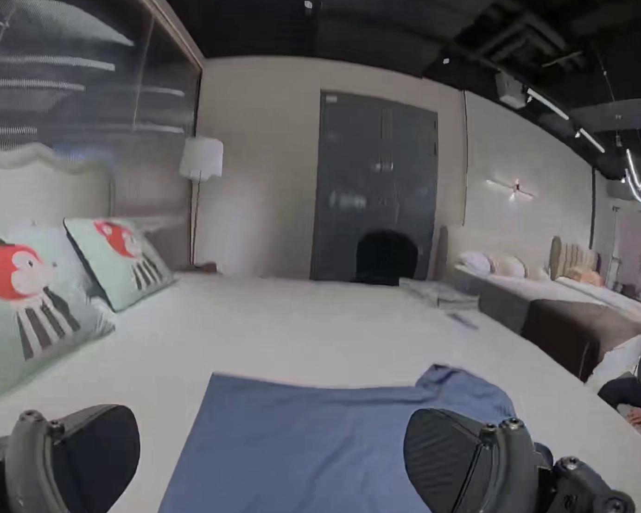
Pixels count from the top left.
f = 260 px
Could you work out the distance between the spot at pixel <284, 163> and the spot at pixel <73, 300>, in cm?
Roughly 255.8 centimeters.
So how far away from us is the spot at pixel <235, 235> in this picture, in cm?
277.6 centimeters or so.
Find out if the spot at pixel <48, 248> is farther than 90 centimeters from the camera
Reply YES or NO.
NO.
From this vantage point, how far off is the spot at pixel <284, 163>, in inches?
Its depth is about 107.8 inches.
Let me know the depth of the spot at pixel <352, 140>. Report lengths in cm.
279.0 centimeters, roughly.
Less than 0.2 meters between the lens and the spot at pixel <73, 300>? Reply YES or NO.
NO.
